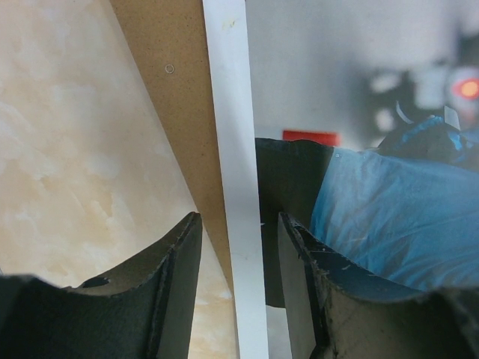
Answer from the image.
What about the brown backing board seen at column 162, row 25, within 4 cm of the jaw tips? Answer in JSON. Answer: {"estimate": false}
